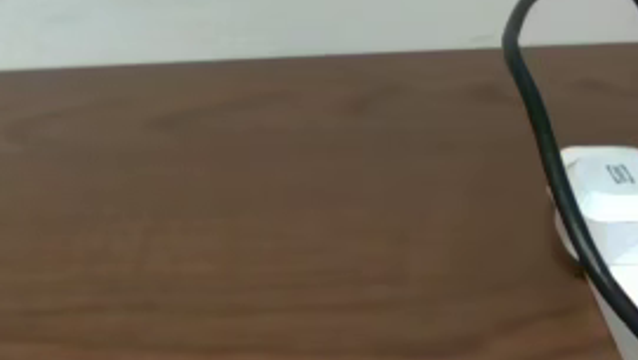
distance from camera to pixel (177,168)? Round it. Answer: approx. 0.49 meters
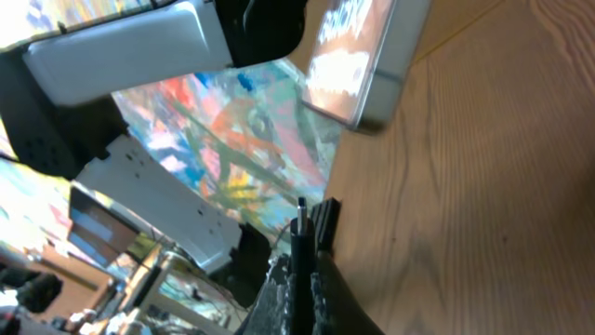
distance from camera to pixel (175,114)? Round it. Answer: approx. 1.07 meters
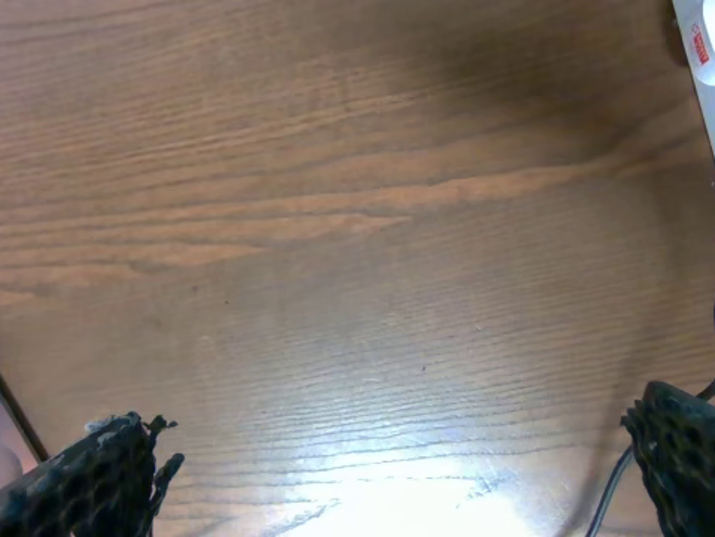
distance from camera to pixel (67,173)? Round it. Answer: approx. 0.37 meters
